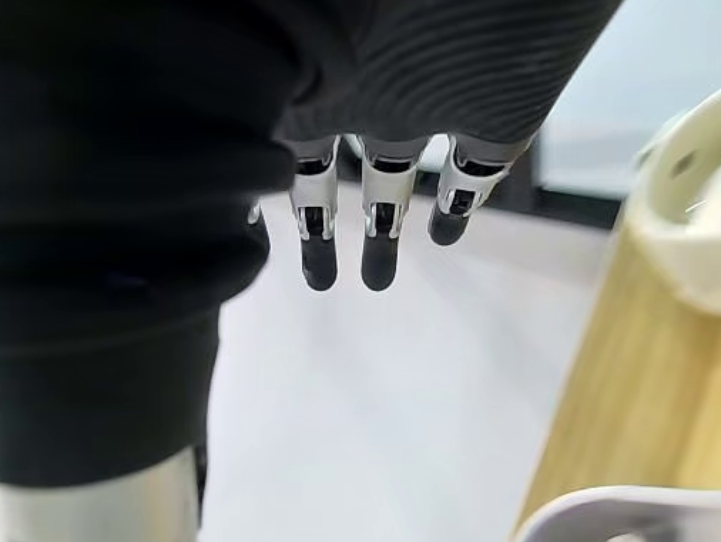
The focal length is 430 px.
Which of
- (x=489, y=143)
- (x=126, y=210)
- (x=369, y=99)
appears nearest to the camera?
(x=126, y=210)

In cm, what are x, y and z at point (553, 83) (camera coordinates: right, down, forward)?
(3.1, -3.0, 7.1)

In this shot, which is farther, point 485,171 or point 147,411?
point 485,171

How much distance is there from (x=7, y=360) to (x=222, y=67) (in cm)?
3.8

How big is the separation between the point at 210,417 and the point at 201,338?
49.0 cm

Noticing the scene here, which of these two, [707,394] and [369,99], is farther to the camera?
[707,394]

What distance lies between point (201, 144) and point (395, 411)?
0.396 meters

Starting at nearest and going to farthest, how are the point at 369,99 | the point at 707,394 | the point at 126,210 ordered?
the point at 126,210, the point at 369,99, the point at 707,394

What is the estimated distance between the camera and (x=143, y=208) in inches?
1.81

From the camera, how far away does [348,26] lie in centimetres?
5.0

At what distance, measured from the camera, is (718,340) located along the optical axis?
0.747ft

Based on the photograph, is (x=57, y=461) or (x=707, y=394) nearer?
(x=57, y=461)

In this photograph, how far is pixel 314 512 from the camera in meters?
0.414

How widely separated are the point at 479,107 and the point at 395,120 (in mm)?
14

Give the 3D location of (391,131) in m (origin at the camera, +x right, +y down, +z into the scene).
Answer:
(0.006, -0.025, 0.079)

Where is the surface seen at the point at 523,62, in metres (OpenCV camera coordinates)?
(0.023, -0.030, 0.063)

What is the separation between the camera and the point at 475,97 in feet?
0.232

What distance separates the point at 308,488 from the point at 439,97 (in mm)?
436

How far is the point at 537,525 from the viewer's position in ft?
0.672

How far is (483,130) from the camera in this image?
0.274ft

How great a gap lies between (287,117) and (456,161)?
0.239ft

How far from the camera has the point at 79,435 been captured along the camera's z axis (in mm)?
50

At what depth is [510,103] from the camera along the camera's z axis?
0.242ft
